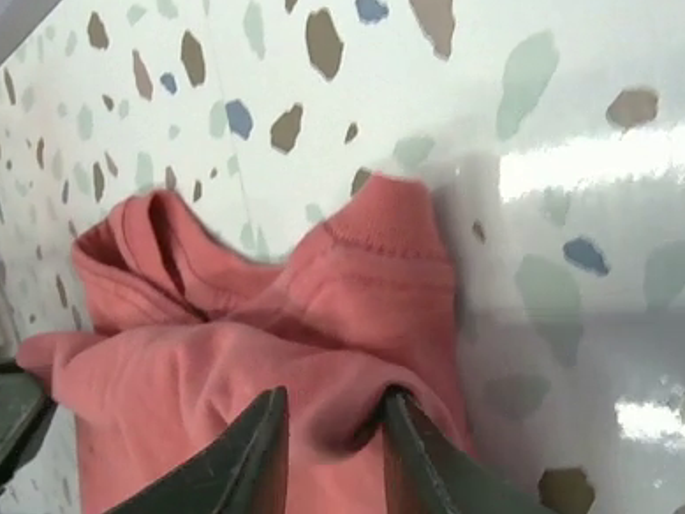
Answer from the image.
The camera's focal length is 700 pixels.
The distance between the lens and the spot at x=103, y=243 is 12 inches.
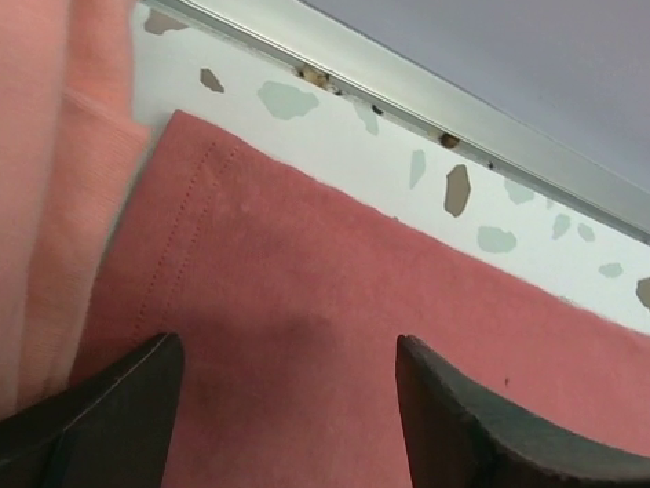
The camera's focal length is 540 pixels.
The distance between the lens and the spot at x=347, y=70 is 7 inches.
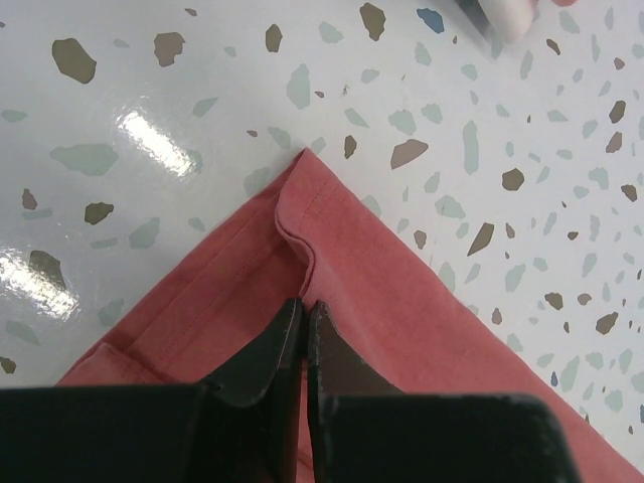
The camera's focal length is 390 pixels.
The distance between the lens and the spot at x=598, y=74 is 11 inches.
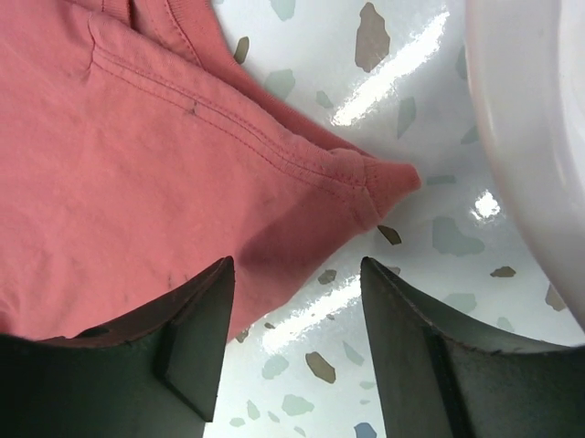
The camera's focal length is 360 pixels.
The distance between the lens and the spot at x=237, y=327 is 7 inches.
